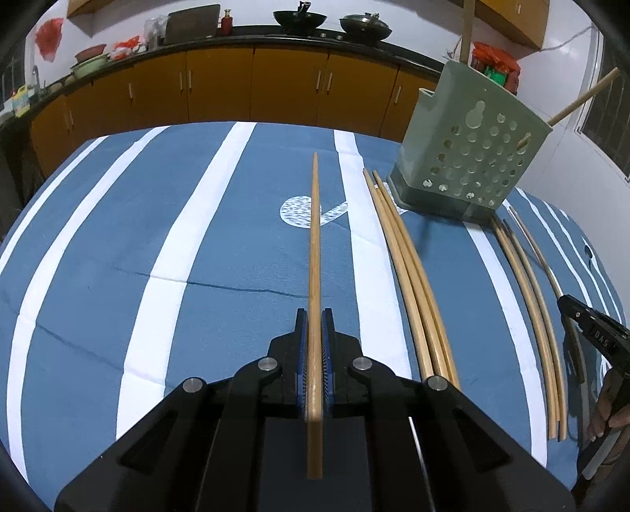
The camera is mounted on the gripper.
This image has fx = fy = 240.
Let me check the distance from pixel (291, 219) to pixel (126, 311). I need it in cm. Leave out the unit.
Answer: 13.1
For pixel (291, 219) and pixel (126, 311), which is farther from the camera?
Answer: pixel (291, 219)
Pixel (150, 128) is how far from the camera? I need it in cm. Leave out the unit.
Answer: 25.6
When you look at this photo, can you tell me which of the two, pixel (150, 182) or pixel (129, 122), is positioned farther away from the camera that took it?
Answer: pixel (129, 122)
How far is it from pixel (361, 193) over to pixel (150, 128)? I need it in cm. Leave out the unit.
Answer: 31.0
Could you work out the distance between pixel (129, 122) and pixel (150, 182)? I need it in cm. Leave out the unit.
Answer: 154.6
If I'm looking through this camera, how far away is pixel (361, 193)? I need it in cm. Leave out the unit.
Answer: 21.4
